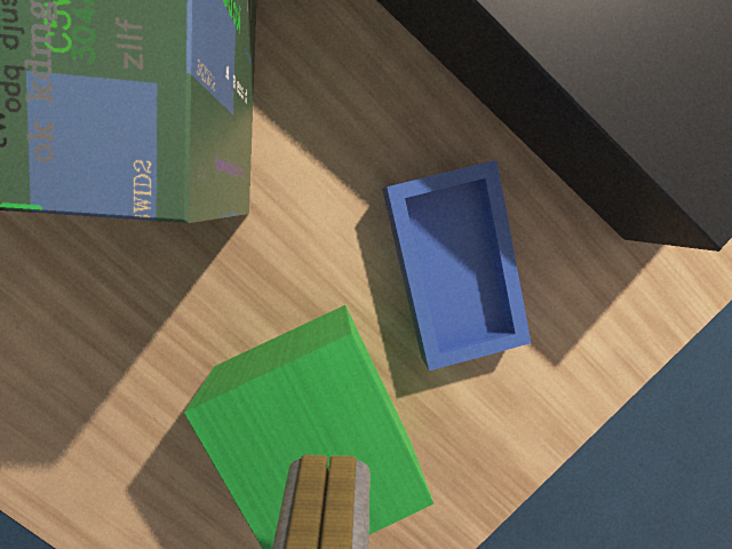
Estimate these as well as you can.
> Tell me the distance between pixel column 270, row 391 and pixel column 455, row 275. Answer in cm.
9.0
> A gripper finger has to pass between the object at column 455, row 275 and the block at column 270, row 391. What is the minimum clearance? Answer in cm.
2.0
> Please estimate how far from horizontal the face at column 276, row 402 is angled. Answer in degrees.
0
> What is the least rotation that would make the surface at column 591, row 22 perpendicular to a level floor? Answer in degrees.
90
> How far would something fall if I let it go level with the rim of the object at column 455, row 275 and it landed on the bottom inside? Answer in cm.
1.0
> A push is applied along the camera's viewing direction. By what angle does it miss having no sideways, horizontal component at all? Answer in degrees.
10
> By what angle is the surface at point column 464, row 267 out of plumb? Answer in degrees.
90
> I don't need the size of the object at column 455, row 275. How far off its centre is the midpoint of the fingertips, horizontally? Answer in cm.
7.5
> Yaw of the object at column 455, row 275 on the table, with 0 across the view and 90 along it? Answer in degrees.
76
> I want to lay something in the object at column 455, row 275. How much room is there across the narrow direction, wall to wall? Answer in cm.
3.3
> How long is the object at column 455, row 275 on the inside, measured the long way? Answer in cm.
6.5
